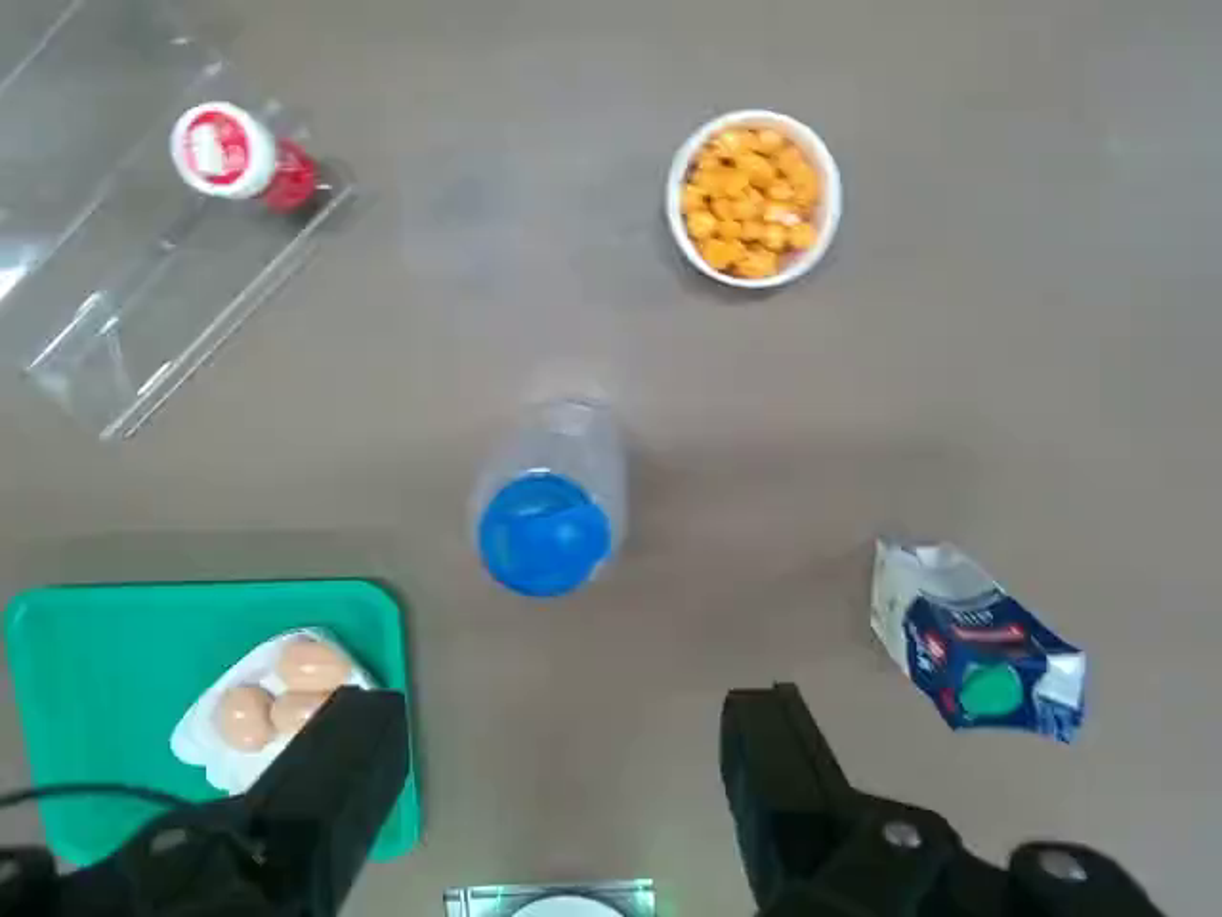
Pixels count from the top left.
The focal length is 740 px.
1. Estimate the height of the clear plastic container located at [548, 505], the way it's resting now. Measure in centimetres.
25.0cm
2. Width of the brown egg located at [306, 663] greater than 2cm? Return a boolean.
true
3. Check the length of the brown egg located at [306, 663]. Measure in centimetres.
6.1cm
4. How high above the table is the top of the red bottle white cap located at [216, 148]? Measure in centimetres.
11.2cm
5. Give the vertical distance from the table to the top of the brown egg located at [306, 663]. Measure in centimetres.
3.5cm
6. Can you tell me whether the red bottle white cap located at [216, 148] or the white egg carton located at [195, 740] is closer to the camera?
the red bottle white cap
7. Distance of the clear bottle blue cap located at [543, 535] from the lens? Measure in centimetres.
36.3cm
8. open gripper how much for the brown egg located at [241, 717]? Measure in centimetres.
4.8cm
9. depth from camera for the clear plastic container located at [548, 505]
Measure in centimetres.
36.4cm
